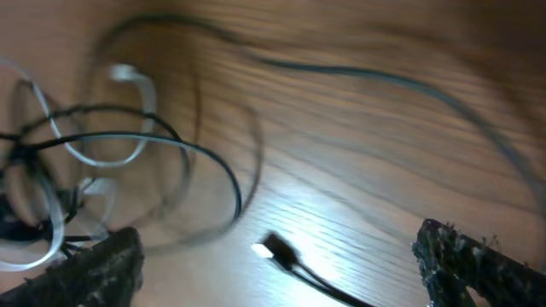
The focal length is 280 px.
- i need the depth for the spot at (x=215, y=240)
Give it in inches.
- 9.9 in
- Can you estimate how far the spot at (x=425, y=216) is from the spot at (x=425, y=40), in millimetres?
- 108 mm
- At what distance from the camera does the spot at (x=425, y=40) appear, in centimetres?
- 16.2 cm
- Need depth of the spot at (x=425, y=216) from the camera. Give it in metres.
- 0.176 m
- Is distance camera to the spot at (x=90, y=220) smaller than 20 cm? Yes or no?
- No
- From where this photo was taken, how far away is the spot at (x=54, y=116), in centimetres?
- 33.0 cm
